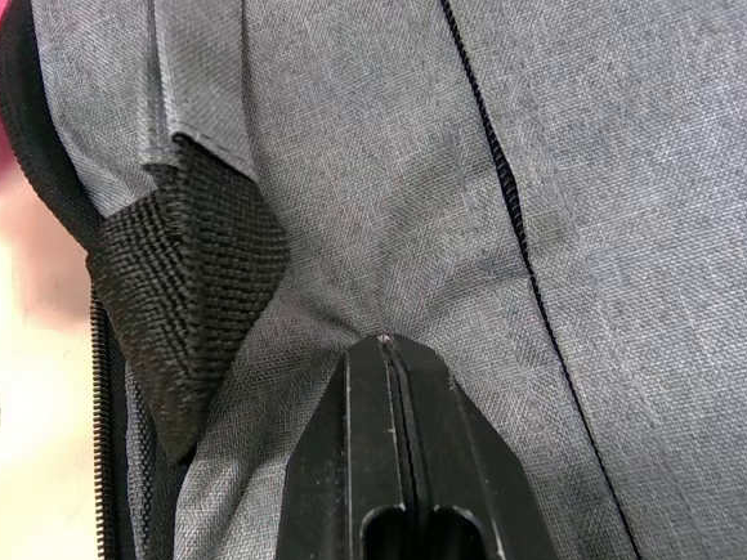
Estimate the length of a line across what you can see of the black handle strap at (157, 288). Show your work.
Actual size ≈ 2.7 cm
Endpoints: (87, 254), (246, 333)
Apparent size = √((246 − 87)² + (333 − 254)²) = 178 px
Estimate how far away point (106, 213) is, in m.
0.094
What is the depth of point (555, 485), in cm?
8.6
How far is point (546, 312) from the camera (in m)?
0.092
